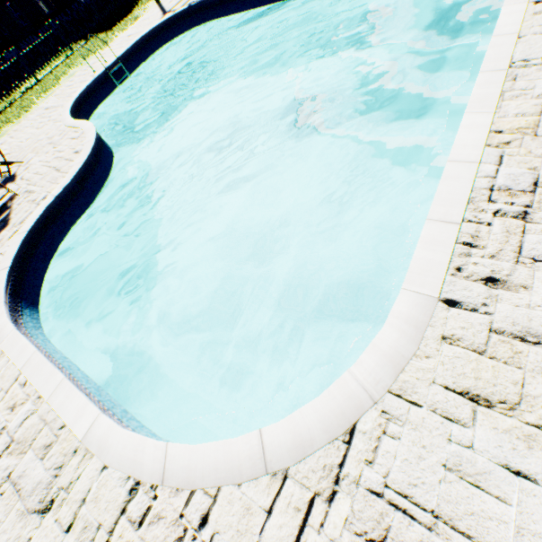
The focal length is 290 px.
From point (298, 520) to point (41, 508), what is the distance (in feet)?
8.36

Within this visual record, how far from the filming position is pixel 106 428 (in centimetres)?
293

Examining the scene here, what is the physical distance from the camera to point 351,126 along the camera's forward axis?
769 centimetres

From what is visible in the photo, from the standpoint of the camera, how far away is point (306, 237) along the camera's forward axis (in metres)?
6.58

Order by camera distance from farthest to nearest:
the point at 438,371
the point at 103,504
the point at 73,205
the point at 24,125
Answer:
the point at 24,125, the point at 73,205, the point at 103,504, the point at 438,371

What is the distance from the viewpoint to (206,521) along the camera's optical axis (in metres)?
2.26

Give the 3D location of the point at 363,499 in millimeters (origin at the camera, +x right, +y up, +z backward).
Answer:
(644, -1584, -2019)

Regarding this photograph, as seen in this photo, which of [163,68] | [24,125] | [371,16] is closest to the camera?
[371,16]

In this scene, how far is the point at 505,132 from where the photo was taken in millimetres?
3172

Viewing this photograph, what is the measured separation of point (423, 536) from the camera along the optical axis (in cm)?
184

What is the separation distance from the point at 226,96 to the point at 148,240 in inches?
289

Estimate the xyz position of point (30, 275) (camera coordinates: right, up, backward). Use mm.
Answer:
(-4858, -81, -5745)

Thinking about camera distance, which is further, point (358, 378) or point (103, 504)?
point (103, 504)

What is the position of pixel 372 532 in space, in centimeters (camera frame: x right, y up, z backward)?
(67, -172, -192)

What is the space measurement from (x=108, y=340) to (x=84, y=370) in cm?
256

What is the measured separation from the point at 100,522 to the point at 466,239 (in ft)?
13.7

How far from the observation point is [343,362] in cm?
494

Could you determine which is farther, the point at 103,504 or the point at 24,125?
the point at 24,125

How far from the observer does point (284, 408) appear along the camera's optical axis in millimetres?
4872

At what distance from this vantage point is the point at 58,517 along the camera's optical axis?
8.77 ft

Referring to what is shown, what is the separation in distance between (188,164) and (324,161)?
4.96 m

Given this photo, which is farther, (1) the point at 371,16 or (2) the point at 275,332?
(1) the point at 371,16

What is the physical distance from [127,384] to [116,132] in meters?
10.7
